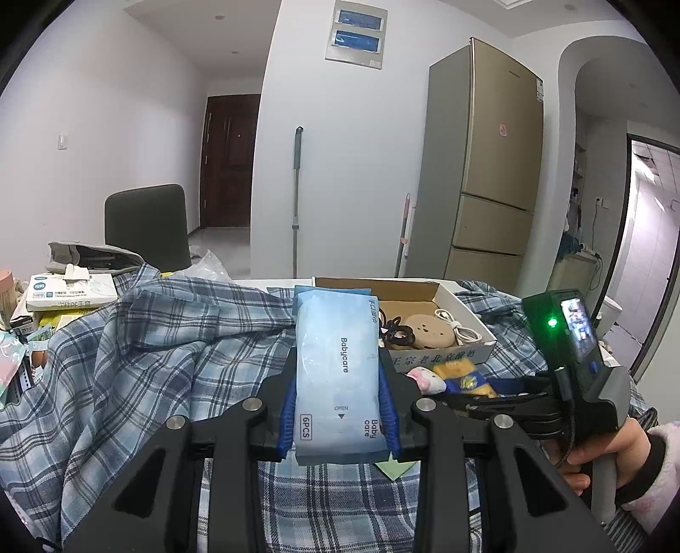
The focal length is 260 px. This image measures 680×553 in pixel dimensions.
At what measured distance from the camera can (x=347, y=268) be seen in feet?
5.16

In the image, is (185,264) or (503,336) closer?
(503,336)

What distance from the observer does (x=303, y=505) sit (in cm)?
14.2

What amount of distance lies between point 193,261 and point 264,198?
5.519 feet

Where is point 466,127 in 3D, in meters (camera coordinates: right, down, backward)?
(0.560, -0.707, -0.898)

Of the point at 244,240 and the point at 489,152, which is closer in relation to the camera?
the point at 489,152

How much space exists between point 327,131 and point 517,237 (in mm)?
1161

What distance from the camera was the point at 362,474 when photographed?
6.86 inches

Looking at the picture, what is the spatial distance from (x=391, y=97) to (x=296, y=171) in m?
0.71

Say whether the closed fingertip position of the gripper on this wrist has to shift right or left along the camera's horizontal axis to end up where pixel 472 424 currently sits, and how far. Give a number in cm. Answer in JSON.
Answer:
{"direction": "right", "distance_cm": 4.3}

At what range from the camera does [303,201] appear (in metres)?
1.37

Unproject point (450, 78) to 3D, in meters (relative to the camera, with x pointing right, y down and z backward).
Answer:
(0.566, -1.070, -0.925)

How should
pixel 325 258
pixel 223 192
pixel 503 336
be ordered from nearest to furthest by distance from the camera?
1. pixel 503 336
2. pixel 325 258
3. pixel 223 192

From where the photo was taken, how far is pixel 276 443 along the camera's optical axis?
6.5 centimetres

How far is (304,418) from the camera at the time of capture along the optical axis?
8.9 centimetres

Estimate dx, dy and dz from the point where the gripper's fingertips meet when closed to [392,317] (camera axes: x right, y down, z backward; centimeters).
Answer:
(8.3, 1.4, -27.7)

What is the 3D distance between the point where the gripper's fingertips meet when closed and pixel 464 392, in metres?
0.20

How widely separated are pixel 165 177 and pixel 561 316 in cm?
328.9

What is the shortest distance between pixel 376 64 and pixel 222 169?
311.6 cm

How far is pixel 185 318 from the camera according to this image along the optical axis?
0.894 feet

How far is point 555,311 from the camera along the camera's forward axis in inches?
5.01

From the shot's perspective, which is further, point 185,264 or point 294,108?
point 294,108

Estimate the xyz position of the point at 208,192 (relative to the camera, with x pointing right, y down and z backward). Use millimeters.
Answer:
(-2047, -1477, -3518)

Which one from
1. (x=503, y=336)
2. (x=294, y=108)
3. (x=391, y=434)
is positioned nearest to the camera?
(x=391, y=434)

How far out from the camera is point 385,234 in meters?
1.53

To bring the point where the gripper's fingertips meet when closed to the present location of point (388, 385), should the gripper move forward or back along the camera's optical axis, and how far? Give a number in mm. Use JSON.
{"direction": "back", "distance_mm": 40}

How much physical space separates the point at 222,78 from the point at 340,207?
3.56m
